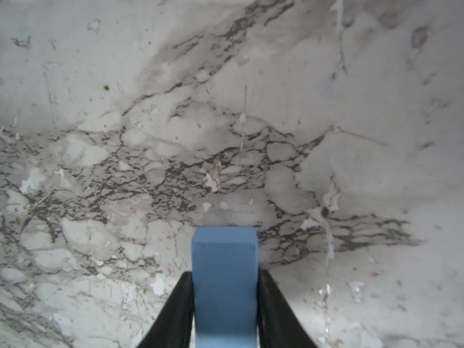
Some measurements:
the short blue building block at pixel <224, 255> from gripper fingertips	0.9 in
